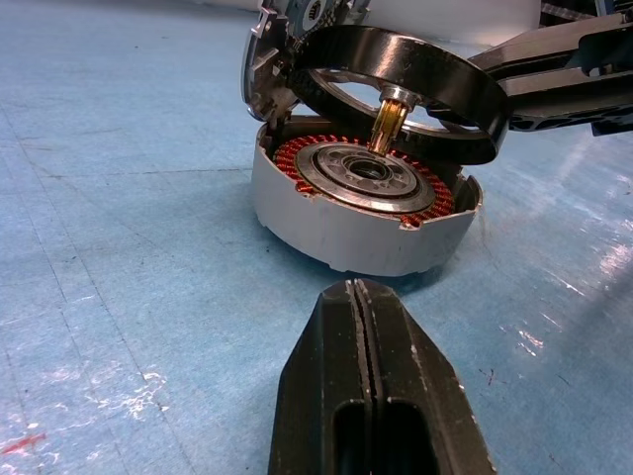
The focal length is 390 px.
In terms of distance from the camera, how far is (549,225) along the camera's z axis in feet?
0.77

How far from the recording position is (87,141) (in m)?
0.19

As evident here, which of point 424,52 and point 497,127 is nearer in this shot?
point 424,52

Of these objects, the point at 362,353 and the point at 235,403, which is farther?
the point at 235,403

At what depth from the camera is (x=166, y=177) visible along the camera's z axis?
0.18 metres

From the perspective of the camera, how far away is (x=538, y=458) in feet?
0.36

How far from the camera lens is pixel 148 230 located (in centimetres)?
14.9

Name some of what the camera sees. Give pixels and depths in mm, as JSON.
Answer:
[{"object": "motor housing", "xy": [346, 233], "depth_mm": 127}]

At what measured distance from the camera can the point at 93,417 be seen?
0.09 metres

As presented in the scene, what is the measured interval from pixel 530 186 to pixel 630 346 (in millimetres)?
146

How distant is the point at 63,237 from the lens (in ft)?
0.45

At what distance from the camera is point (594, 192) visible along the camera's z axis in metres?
0.30

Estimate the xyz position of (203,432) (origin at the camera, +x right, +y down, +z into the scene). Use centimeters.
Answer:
(-2.8, 4.7, 9.6)

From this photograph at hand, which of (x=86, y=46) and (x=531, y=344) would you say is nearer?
(x=531, y=344)

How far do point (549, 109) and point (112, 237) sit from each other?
163mm

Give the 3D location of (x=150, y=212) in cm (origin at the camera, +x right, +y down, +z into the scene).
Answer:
(-6.7, -1.3, 15.8)

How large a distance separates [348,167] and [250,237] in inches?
1.95

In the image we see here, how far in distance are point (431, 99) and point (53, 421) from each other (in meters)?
0.13
